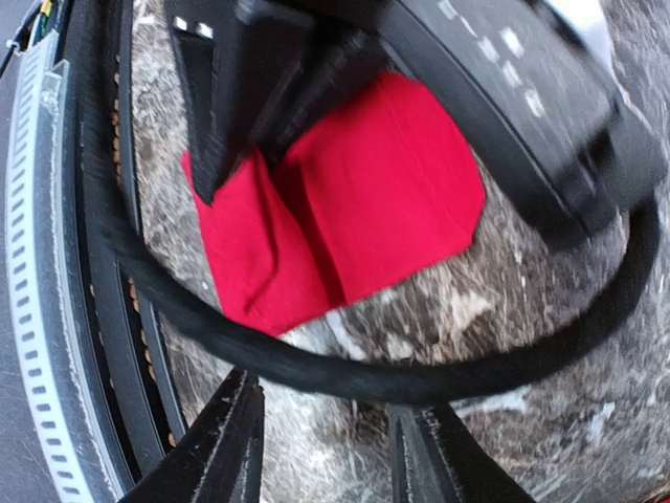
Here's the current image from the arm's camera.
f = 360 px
Q: Quick one: depth of point [58, 163]?
A: 17.2 cm
Q: Looking at this photo, what's the depth of point [352, 87]?
A: 10.4 cm
Q: Need depth of point [271, 258] from the camera.
A: 11.1 cm
Q: 5 cm: is point [252, 271] farther than that from the camera?
A: Yes
Q: What's the depth of point [571, 255] in this frame?
A: 11.6 cm
Q: I'd like the distance from the camera to point [29, 171].
A: 17.7 cm
Q: How far does point [77, 132] lie from the point of view of this shot?
A: 17.6 cm
